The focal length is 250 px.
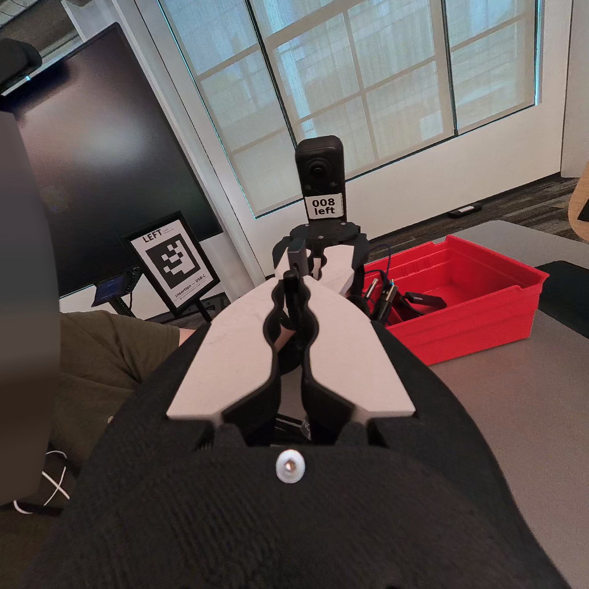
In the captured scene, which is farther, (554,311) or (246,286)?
(246,286)

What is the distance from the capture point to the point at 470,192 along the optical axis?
2672 millimetres

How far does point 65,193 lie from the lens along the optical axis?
54.63 inches

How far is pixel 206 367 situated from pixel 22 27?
11.782ft

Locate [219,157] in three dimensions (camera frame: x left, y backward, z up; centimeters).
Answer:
(79.7, -261.5, 144.6)

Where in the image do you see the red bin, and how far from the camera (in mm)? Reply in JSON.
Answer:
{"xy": [478, 321], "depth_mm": 325}

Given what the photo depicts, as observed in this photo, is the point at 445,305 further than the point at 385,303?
Yes

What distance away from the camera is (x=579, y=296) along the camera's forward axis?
37.6 cm

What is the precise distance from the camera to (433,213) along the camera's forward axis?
2.77 m

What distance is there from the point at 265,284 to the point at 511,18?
3.65 metres

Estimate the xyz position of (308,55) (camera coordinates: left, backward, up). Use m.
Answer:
(-0.130, -2.294, 2.214)

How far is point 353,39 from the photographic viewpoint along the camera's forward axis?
2234 mm

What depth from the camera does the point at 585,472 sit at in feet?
0.72

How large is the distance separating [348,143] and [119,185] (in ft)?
7.18

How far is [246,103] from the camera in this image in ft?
8.08

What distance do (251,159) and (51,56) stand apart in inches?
74.33

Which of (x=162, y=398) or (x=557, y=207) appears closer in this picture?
(x=162, y=398)

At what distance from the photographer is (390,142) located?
101.02 inches

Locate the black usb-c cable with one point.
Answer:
[291, 286]
